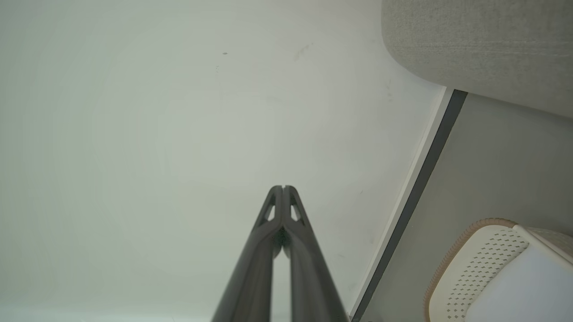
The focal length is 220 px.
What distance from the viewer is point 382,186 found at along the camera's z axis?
661 millimetres

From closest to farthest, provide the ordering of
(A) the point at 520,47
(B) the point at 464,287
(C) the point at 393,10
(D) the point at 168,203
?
(A) the point at 520,47
(C) the point at 393,10
(B) the point at 464,287
(D) the point at 168,203

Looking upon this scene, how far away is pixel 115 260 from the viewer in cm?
72.9

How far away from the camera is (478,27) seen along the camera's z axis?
17.3 centimetres

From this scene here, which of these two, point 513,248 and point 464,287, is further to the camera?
point 464,287

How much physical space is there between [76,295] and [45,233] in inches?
12.96

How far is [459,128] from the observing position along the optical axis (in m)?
0.555

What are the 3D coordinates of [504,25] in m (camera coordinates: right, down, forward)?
(0.167, -0.116, 0.152)

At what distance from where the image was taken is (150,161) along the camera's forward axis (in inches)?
22.42

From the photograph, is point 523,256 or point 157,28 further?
point 157,28

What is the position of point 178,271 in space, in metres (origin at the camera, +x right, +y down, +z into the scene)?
(-0.389, 0.340, 0.781)

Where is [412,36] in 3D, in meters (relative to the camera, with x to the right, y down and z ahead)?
(0.158, -0.175, 0.261)

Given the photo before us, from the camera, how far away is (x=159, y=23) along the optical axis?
0.426 metres

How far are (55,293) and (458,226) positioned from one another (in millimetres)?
1404

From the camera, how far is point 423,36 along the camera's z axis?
0.243m

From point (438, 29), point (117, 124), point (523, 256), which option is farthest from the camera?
point (117, 124)

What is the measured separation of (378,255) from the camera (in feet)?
2.623

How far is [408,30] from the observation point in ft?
0.868

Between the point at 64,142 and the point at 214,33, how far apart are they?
467 mm

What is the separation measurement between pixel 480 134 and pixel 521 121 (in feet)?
0.295

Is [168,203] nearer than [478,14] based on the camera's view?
No

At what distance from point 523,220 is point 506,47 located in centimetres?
42.2

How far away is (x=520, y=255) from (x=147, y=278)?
1054 millimetres
